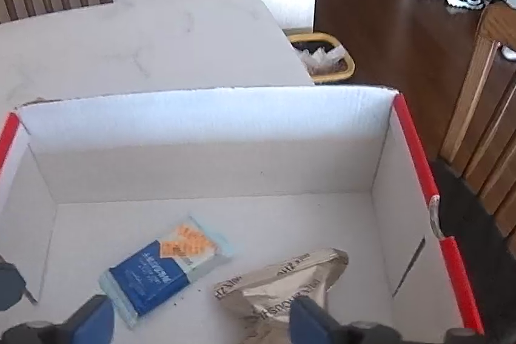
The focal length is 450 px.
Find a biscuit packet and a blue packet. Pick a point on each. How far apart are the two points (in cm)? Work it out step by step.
Biscuit packet: at (259, 298), depth ~ 27.1 cm
Blue packet: at (184, 254), depth ~ 32.3 cm
Gap in the image plane ~ 5.2 cm
Depth gap = 32.3 - 27.1 = 5.2 cm
Straight-line distance = sqrt(gap in the image plane**2 + depth gap**2) = sqrt(5.2**2 + 5.2**2) = 7.4 cm
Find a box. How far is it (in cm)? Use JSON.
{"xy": [289, 172], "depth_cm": 34.7}
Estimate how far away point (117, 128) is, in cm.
31.8
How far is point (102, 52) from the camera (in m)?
0.54
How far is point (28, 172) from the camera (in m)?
0.32
